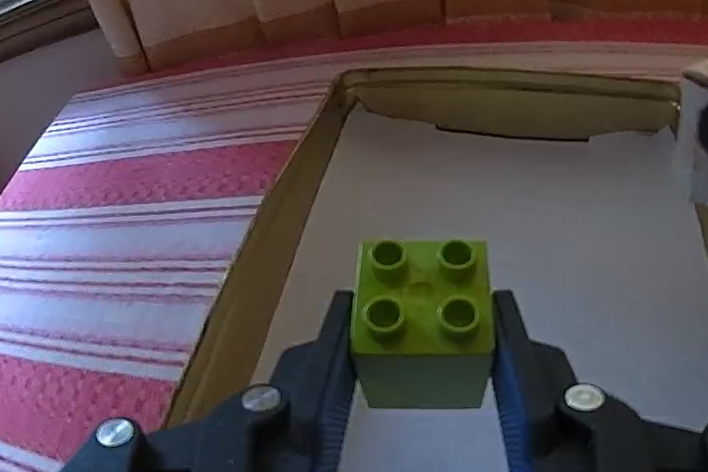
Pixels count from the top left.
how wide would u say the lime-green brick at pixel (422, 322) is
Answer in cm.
About 3.1 cm across.

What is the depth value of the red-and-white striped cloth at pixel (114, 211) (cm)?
27.7 cm, roughly.

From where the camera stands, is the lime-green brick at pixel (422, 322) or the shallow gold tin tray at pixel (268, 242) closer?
The lime-green brick is nearer.

